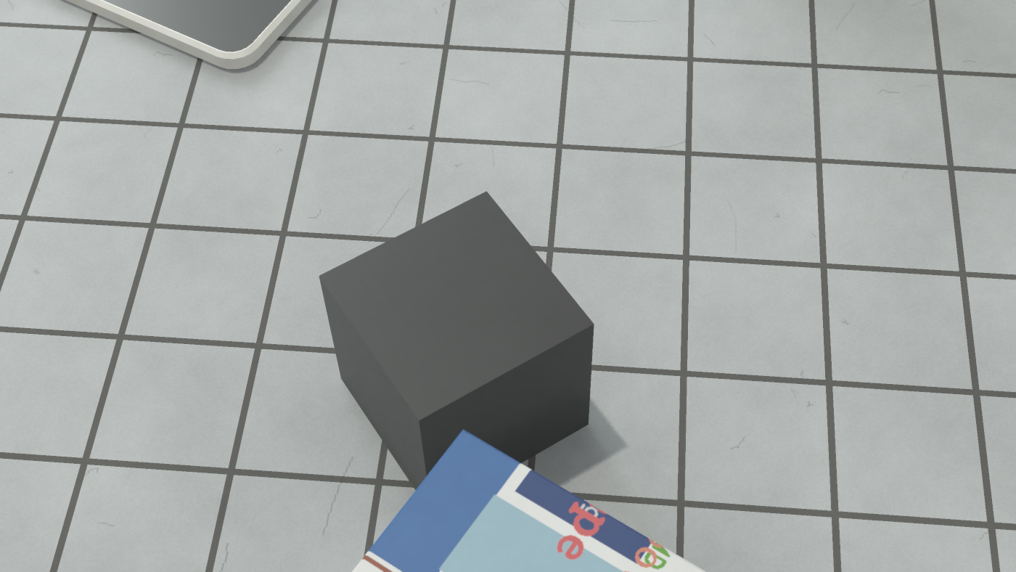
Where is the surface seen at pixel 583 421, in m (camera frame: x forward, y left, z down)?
(0.419, -0.022, 0.039)

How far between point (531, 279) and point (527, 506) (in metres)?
0.076

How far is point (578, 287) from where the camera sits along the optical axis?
17.74 inches

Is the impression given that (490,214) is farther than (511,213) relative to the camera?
No

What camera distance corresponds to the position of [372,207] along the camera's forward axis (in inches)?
18.51

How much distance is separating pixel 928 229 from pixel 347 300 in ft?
0.635

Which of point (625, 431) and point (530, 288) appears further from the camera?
point (625, 431)

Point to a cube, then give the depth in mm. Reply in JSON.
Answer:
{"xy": [460, 340], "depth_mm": 377}

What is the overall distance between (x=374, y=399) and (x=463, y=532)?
0.267 feet

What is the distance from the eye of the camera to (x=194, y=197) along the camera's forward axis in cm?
47.4

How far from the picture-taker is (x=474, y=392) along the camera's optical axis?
1.210 feet

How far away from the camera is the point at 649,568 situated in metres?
0.323

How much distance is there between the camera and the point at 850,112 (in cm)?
49.0

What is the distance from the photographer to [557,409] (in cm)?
40.3

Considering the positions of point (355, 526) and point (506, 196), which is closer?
point (355, 526)

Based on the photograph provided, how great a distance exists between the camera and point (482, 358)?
373 mm

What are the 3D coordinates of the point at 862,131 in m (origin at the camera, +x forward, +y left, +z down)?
(0.485, -0.119, -0.052)

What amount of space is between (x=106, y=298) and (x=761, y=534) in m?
0.212
